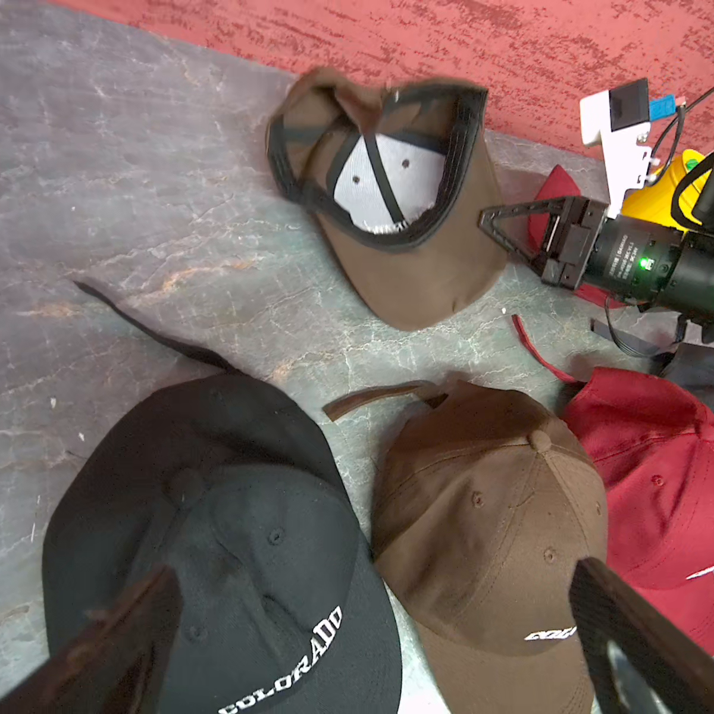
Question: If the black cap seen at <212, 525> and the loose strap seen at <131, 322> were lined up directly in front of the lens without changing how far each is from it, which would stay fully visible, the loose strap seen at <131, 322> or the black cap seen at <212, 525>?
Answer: the black cap

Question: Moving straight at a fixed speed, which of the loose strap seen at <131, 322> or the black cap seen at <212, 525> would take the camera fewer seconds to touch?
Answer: the black cap

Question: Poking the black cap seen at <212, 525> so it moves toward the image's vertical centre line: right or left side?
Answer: left

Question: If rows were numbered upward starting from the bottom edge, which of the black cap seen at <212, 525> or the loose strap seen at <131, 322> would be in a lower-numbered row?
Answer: the black cap

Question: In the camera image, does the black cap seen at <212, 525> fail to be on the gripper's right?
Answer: yes

